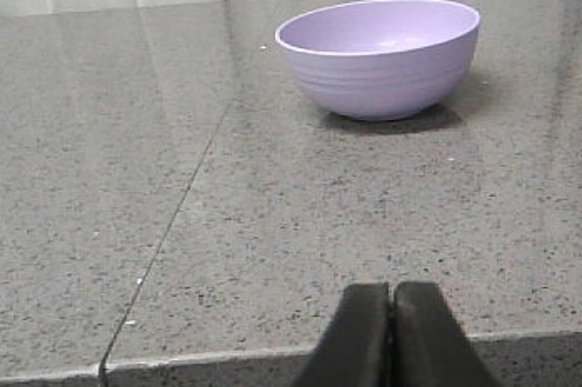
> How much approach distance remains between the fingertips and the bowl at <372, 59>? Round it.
The bowl at <372, 59> is 36 centimetres ahead.
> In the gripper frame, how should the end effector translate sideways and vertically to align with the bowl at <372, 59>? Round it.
You'd move 1 centimetre left and 6 centimetres down.
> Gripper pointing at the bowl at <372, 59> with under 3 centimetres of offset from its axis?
no
